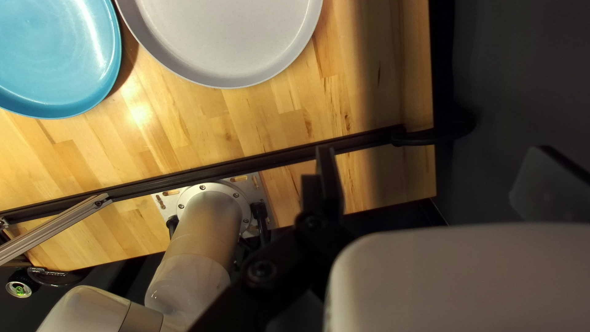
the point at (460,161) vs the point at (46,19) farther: point at (460,161)
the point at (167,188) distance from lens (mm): 535
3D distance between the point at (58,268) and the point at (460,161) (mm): 802
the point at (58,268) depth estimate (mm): 635
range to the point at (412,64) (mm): 454
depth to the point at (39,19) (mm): 416
